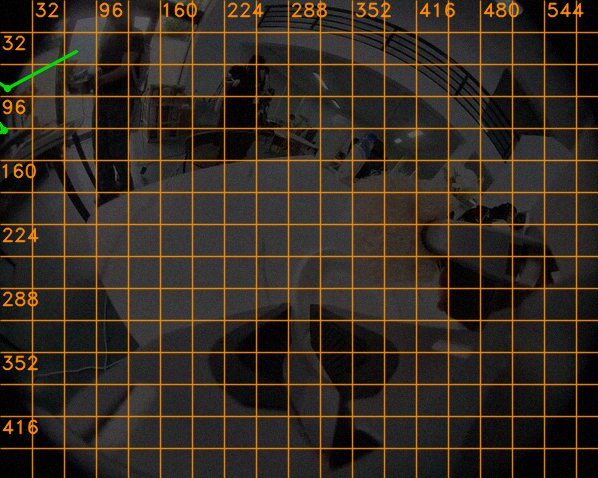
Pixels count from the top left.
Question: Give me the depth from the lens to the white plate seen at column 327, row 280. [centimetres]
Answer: 15.0

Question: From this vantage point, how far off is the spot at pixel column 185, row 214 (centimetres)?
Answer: 12.8

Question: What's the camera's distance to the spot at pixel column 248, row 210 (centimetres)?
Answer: 17.4

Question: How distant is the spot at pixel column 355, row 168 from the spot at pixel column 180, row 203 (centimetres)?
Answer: 50.4

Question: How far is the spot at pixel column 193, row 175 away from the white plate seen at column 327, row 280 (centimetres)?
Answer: 23.7

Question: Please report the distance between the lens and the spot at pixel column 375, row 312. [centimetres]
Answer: 15.0

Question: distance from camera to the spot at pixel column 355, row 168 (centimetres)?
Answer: 44.8

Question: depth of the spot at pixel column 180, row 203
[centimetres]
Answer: 13.3

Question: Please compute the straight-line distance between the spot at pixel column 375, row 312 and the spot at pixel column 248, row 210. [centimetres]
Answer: 20.6

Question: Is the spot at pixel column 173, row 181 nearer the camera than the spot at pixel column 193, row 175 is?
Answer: Yes

